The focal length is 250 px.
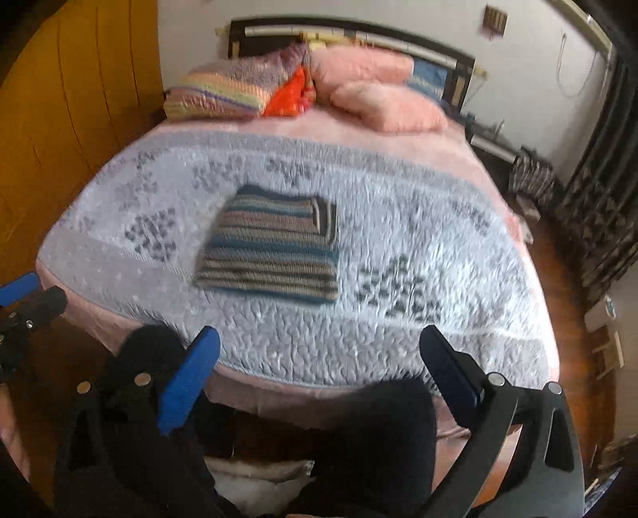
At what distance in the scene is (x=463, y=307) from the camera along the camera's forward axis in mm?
489

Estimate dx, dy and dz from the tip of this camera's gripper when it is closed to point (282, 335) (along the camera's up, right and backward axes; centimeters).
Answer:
(-8.7, -6.9, -28.2)

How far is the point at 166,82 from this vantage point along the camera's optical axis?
1576 mm

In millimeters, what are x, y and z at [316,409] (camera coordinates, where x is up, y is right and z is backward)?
(-252, -10, -375)

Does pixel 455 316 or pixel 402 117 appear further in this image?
pixel 402 117

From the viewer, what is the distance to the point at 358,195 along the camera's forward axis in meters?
0.686

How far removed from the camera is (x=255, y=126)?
92.1cm

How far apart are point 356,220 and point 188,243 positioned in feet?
1.360

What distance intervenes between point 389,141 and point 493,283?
0.725 metres

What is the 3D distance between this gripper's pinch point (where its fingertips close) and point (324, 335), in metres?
0.306

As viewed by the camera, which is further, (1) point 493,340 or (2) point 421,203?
(2) point 421,203

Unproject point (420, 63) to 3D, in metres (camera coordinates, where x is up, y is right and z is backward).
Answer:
(1.423, 0.698, -1.210)

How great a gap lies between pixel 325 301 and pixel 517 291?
1.868 feet

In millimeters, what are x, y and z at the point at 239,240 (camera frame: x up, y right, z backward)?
(45, -162, -471)

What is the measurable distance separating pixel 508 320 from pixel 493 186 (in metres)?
0.742

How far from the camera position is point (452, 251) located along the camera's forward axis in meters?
0.590

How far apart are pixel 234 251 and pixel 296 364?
24.3cm

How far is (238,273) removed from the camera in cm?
45.0

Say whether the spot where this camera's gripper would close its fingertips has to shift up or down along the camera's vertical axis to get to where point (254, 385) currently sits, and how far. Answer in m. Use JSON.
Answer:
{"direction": "down", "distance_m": 0.165}

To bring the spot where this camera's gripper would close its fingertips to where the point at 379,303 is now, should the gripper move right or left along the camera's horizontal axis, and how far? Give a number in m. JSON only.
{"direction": "right", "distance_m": 0.113}

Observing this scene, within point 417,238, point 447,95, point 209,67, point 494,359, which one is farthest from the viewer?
point 447,95

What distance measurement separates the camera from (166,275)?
0.458m

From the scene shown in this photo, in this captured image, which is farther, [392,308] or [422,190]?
[422,190]

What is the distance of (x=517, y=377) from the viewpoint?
388mm

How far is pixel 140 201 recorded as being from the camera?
1.963 feet

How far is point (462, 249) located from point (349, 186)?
14.74 inches

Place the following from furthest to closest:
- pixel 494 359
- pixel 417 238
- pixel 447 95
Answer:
pixel 447 95 → pixel 417 238 → pixel 494 359
